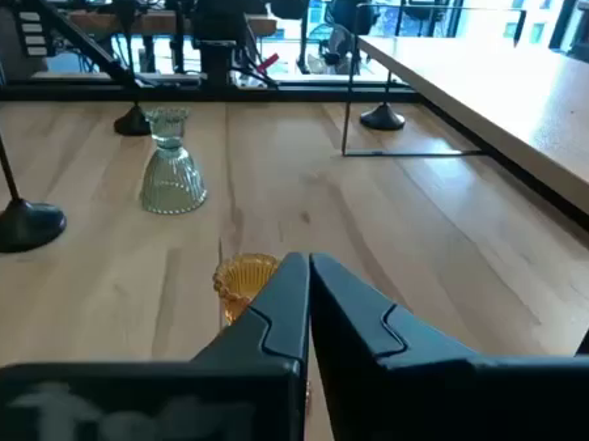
The black holder at column 29, row 224: still ahead of the fingertips after they advance 7 inches in the direction they face? Return a boolean. True
how much do we shift the wrist sideways to center the fingers on the black holder at column 29, row 224 8.8 inches left
